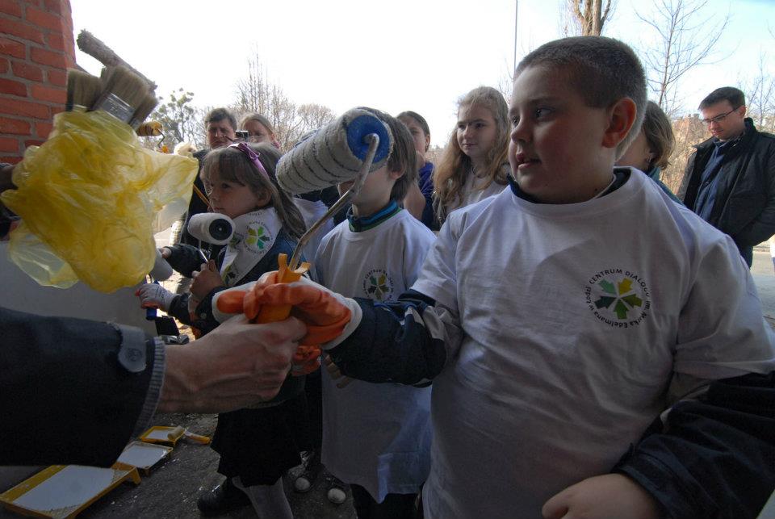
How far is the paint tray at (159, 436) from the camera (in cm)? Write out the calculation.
Opposite edges: (145, 432), (183, 437)
Actual span ≈ 26.0 cm
Span in pixels = √((183 - 145)² + (437 - 432)²) = 38 px
Focal length ≈ 410 px
Distance = focal length × actual span / span in pixels = 410 × 26.0 / 38 = 280.5 cm
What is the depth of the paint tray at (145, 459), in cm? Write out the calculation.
Opposite edges: (126, 446), (163, 462)
Actual span ≈ 25.3 cm
Span in pixels = √((163 - 126)² + (462 - 446)²) = 40 px
Distance = focal length × actual span / span in pixels = 410 × 25.3 / 40 = 259.3 cm
